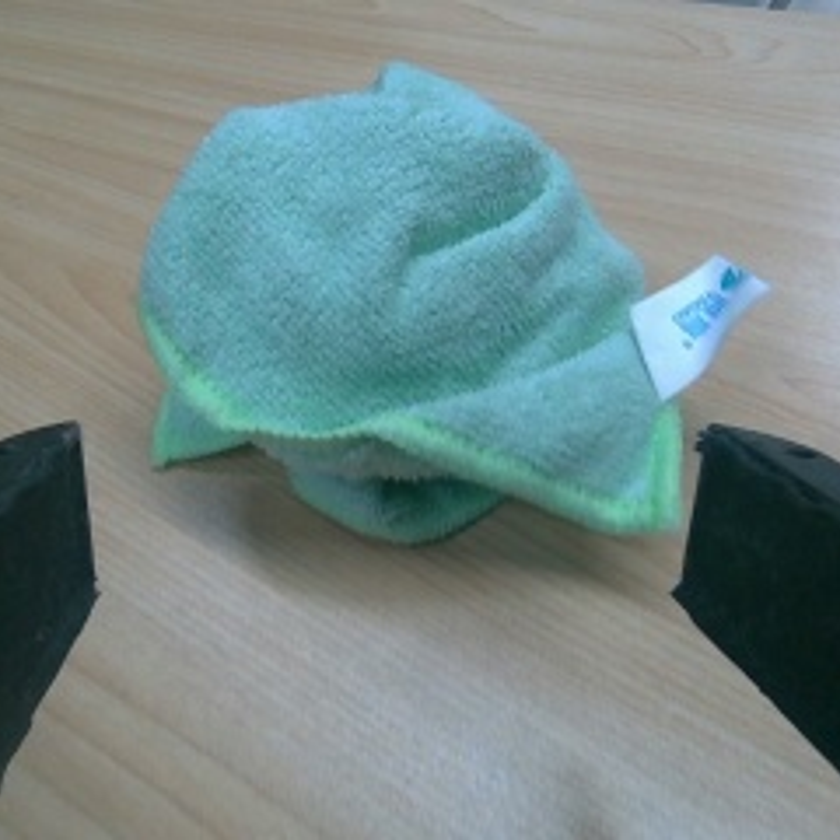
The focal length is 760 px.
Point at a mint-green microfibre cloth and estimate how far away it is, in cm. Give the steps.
Location: (390, 281)
Edges: (141, 315), (637, 292)
Span in the image = √((637 − 141)² + (315 − 292)²) = 497 px
Physical span ≈ 10.9 cm
Distance = focal length × physical span ÷ span in the image = 760 × 10.9 ÷ 497 = 16.7 cm
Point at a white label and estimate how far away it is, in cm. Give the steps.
Location: (684, 320)
Edges: (664, 291), (718, 346)
Span in the image = √((718 − 664)² + (346 − 291)²) = 77 px
Physical span ≈ 1.6 cm
Distance = focal length × physical span ÷ span in the image = 760 × 1.6 ÷ 77 = 15.8 cm
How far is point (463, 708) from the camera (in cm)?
15.2
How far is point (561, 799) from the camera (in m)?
0.139
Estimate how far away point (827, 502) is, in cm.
7.7
